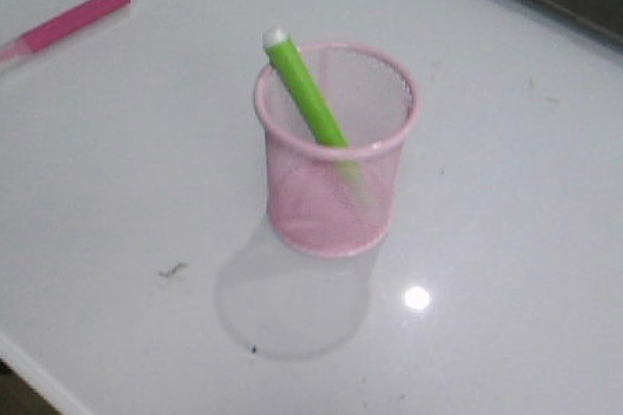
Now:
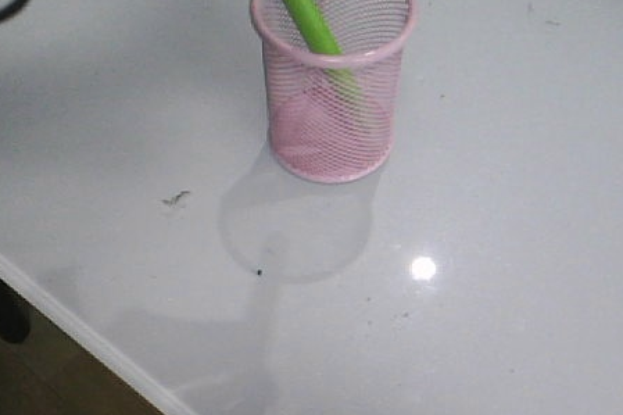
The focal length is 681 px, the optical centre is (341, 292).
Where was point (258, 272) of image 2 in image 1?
[253, 349]
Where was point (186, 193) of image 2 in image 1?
[183, 265]
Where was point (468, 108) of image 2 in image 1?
[467, 184]
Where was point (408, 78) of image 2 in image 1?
[409, 151]
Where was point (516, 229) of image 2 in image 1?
[513, 311]
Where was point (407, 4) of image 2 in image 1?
[410, 95]
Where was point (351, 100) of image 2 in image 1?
[352, 184]
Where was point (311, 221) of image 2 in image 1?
[308, 296]
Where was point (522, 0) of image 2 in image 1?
[523, 74]
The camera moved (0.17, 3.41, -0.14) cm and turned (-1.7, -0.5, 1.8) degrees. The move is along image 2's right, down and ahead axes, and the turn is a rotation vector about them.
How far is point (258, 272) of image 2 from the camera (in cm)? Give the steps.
In image 1: (253, 349)
Lens distortion: small
Corrected for the turn = (253, 349) rotated by (1.7, 0.5, -1.8) degrees = (261, 331)
Shift in y = 331 − 272 = 59 px
Pixels from centre = 331 − 292 = 39 px
Depth = (focal length × move down − pixels from centre × move ahead) / shift = (681 × 3.41 − 39 × (-0.14)) / 59 = (2322.21 − (-5.46)) / 59 = 2327.67 / 59 = 39.5 cm
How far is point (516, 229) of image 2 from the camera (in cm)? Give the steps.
In image 1: (513, 311)
Lens distortion: small
Corrected for the turn = (513, 311) rotated by (1.7, 0.5, -1.8) degrees = (519, 285)
Shift in y = 285 − 229 = 56 px
Pixels from centre = 285 − 292 = -7 px
Depth = (focal length × move down − pixels from centre × move ahead) / shift = (681 × 3.41 − (-7) × (-0.14)) / 56 = (2322.21 − 0.98) / 56 = 2321.23 / 56 = 41.5 cm
